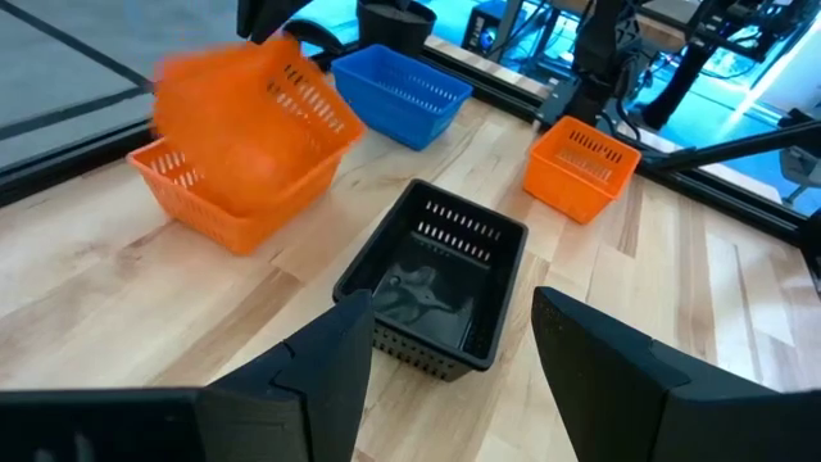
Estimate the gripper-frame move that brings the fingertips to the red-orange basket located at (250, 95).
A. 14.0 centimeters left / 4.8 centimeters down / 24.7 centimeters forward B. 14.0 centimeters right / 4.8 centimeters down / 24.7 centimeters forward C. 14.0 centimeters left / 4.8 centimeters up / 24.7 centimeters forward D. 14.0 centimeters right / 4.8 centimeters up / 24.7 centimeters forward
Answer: C.
